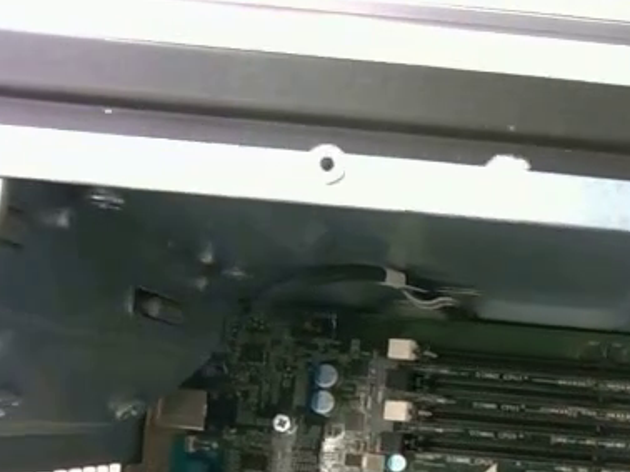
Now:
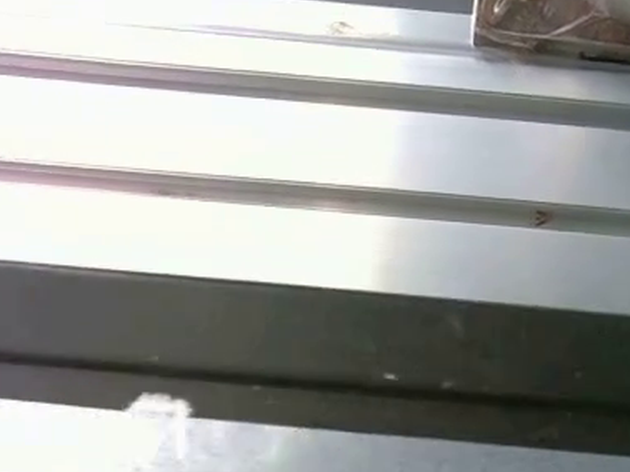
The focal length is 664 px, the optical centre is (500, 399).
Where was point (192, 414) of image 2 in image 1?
[528, 167]
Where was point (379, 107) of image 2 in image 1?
[469, 31]
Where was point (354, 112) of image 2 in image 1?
[448, 35]
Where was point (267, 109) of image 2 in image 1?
[369, 32]
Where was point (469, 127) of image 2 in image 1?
[552, 49]
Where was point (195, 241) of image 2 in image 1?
hidden
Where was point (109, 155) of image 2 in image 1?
hidden
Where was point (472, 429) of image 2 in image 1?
out of view
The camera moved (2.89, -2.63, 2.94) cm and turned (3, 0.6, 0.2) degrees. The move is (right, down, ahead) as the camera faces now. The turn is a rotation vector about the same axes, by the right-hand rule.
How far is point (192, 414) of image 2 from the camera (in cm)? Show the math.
Same point in image 1: (528, 167)
Lens distortion: small
With the camera's turn undone = (528, 167) rotated by (-3, -0.6, -0.2) degrees = (520, 205)
Shift in x = 520 - 192 = 328 px
Pixels from centre = 520 - 500 = 20 px
Depth = (focal length * move right - pixels from centre * move ahead) / shift = (664 * 2.89 - 20 * 2.94) / 328 = (1918.96 - 58.8) / 328 = 1860.16 / 328 = 5.7 cm
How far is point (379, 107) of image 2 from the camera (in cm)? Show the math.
Same point in image 1: (469, 31)
Lens distortion: small
With the camera's turn undone = (469, 31) rotated by (-3, -0.6, -0.2) degrees = (462, 75)
Shift in x = 462 - 379 = 83 px
Pixels from centre = 462 - 500 = -38 px
Depth = (focal length * move right - pixels from centre * move ahead) / shift = (664 * 2.89 - (-38) * 2.94) / 83 = (1918.96 - (-111.72)) / 83 = 2030.68 / 83 = 24.5 cm
